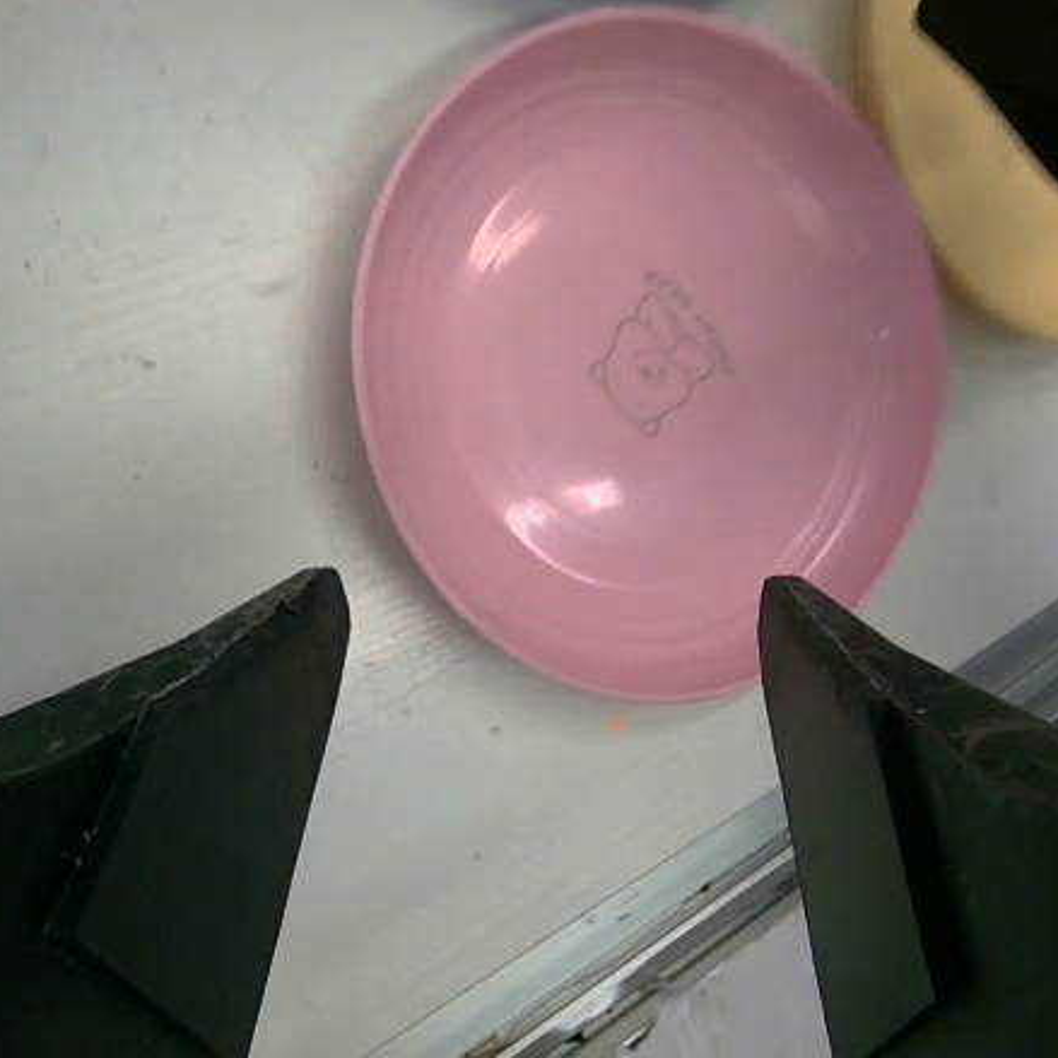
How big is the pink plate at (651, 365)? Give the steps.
True span ≈ 19.4 cm
Edge pixels: (449, 98), (844, 601)
Span in pixels = √((844 − 449)² + (601 − 98)²) = 640 px
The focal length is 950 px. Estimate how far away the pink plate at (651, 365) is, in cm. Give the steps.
Depth = focal length × true span / span in pixels = 950 × 19.4 / 640 = 28.8 cm
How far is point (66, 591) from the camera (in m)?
0.23
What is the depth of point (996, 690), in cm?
37.0
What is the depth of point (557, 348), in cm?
27.8
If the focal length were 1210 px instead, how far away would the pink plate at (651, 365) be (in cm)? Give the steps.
Depth = focal length × true span / span in pixels = 1210 × 19.4 / 640 = 36.7 cm
